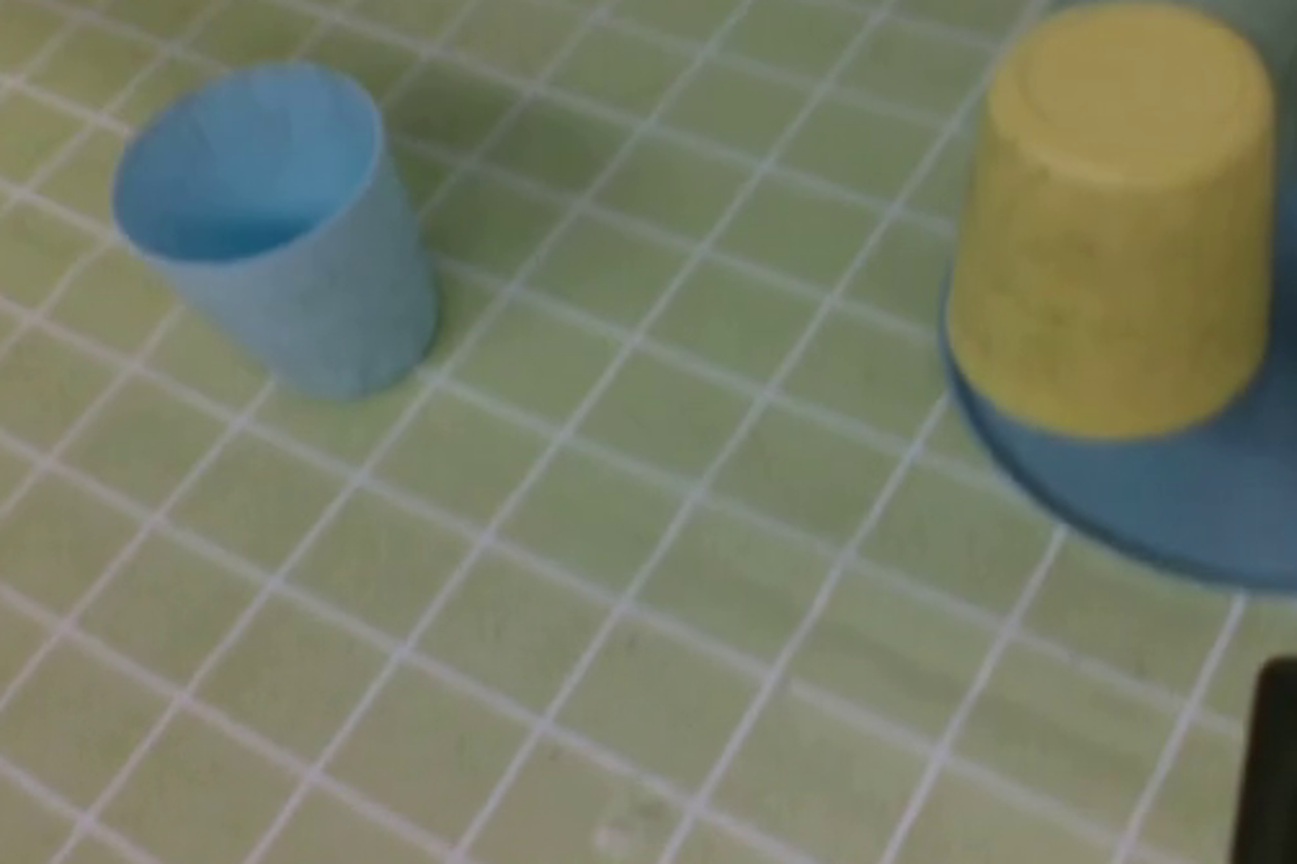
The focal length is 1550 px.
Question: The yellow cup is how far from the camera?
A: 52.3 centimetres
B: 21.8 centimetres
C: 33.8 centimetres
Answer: C: 33.8 centimetres

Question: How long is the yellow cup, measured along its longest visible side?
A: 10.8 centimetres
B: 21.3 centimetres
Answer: A: 10.8 centimetres

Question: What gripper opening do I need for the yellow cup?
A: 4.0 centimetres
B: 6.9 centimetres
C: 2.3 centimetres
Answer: B: 6.9 centimetres

